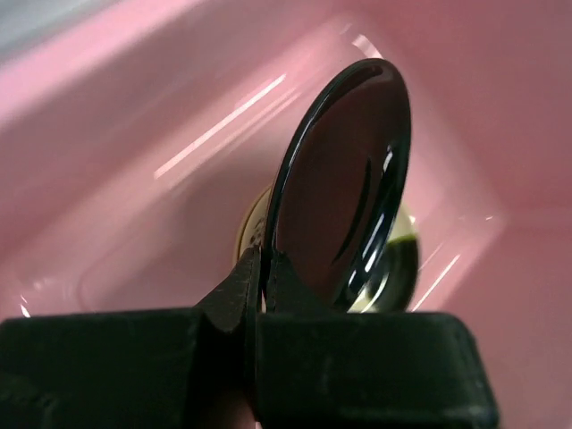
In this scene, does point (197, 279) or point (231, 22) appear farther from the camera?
point (197, 279)

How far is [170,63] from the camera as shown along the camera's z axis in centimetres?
19.8

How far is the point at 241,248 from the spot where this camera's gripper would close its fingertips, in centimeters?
11.5

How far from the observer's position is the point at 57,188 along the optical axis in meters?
0.206

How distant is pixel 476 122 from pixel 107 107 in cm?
29.3

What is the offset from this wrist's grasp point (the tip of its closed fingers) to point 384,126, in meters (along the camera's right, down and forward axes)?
(0.054, -0.062, 0.023)

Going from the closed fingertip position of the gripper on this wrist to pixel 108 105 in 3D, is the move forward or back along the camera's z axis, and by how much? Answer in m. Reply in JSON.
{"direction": "forward", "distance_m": 0.034}

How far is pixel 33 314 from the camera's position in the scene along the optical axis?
0.734 ft

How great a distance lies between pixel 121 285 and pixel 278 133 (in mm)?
165

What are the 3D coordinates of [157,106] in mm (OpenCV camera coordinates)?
(-85, -69, 224)

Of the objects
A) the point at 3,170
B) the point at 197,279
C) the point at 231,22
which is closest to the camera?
the point at 3,170

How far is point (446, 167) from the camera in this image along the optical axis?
1.130ft

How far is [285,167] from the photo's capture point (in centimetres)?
13.3

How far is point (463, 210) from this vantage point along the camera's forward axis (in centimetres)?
35.0

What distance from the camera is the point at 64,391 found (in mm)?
30

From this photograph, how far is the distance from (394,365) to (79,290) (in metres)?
0.257

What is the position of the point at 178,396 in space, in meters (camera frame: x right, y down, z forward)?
(-0.010, 0.017, 0.033)

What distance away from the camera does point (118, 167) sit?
0.236 m

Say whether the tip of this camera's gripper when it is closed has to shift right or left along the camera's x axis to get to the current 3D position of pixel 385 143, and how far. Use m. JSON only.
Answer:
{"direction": "right", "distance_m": 0.055}

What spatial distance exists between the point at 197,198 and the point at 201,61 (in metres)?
0.096

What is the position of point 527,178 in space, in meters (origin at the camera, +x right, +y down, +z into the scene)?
(0.216, -0.033, 0.314)

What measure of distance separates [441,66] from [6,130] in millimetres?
303

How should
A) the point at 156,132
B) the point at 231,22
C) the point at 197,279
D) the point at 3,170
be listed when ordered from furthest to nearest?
the point at 197,279 > the point at 156,132 > the point at 231,22 > the point at 3,170

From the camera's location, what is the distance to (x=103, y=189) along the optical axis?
0.778 ft

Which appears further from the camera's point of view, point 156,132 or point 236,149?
point 236,149

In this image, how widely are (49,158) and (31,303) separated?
0.343 feet

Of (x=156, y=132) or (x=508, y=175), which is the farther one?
(x=508, y=175)
